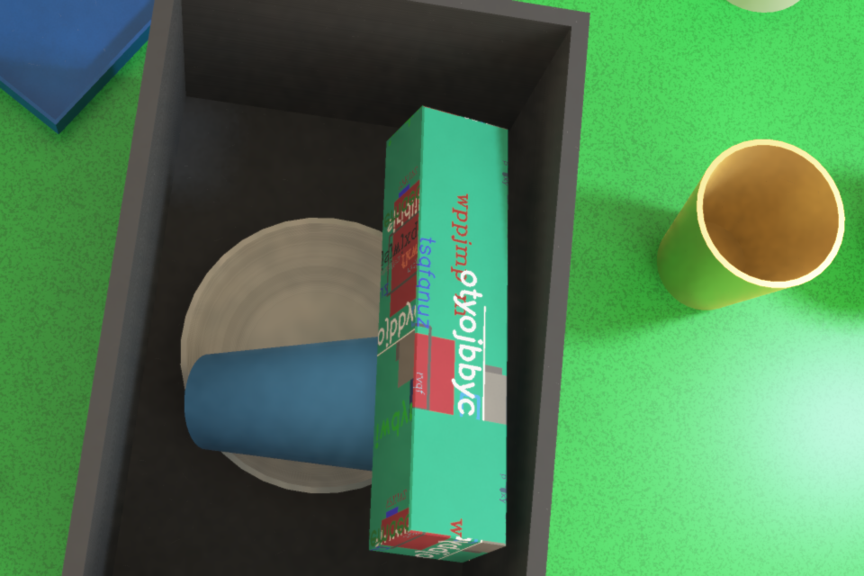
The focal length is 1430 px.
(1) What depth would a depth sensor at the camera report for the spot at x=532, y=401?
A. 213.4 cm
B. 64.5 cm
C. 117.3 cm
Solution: B. 64.5 cm
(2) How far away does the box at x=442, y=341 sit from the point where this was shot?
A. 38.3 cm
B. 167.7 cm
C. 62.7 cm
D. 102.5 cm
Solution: C. 62.7 cm
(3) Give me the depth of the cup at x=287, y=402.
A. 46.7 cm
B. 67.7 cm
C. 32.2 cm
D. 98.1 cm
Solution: B. 67.7 cm
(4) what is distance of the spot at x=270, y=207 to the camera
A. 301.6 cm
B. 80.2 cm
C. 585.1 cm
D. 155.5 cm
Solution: B. 80.2 cm
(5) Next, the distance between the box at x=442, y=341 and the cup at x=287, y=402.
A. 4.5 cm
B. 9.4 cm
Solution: B. 9.4 cm
